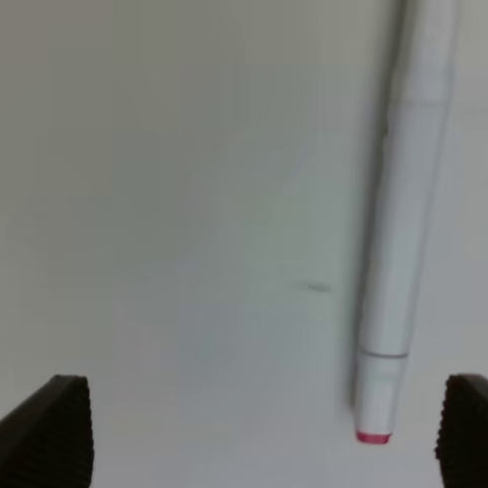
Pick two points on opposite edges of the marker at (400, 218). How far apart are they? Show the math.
Physical size ≈ 1.6 cm
Edge pixels: (373, 214), (427, 223)
Apparent size = √((427 - 373)² + (223 - 214)²) = 55 px
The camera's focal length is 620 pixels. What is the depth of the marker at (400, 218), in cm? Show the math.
Depth = focal length × physical size / apparent size = 620 × 1.6 / 55 = 18.0 cm
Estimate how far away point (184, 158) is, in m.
0.18
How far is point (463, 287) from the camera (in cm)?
19.5
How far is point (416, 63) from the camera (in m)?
0.17
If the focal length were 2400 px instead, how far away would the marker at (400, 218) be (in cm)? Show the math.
Depth = focal length × physical size / apparent size = 2400 × 1.6 / 55 = 69.8 cm
